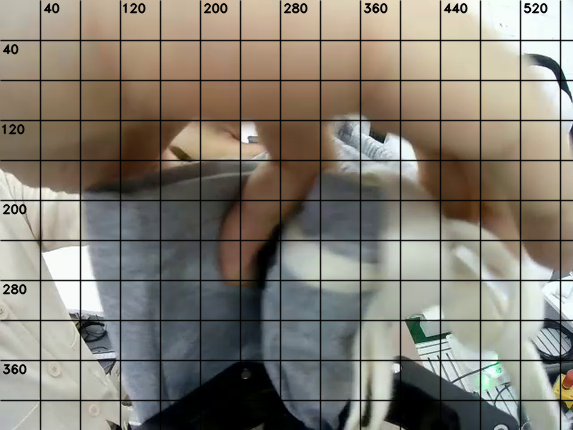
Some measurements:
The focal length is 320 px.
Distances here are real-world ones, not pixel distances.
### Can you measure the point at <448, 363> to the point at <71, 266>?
151.1 cm

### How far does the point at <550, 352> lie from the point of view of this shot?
65.8 cm

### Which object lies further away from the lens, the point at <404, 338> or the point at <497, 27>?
The point at <497, 27>

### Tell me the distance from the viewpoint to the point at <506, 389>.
61.0 cm

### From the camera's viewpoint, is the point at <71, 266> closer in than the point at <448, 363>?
No

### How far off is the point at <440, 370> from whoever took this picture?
72.7 cm

